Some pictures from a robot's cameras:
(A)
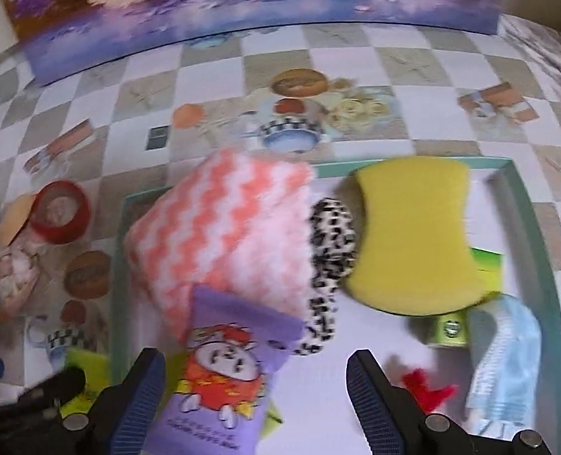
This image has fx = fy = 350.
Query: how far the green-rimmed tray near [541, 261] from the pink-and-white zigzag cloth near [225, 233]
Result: roughly 21.8 cm
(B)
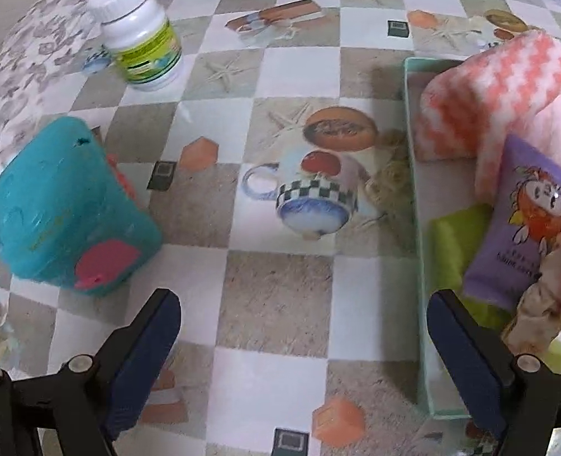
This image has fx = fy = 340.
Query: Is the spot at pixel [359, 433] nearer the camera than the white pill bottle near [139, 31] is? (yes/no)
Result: yes
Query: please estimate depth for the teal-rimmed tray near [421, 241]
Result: roughly 17.8 cm
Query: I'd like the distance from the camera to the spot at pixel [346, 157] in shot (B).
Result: roughly 23.0 cm
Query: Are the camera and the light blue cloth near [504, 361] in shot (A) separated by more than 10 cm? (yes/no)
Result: yes
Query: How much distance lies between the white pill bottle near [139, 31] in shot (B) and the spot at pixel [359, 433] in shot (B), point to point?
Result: roughly 31.6 cm
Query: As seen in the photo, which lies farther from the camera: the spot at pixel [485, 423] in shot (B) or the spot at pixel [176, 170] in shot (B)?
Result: the spot at pixel [176, 170] in shot (B)
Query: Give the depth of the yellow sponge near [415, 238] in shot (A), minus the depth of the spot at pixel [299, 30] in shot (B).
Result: -9.7 cm
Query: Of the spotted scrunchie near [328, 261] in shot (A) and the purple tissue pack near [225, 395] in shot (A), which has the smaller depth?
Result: the purple tissue pack
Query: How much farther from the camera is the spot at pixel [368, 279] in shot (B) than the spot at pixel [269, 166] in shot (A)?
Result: 3.6 cm
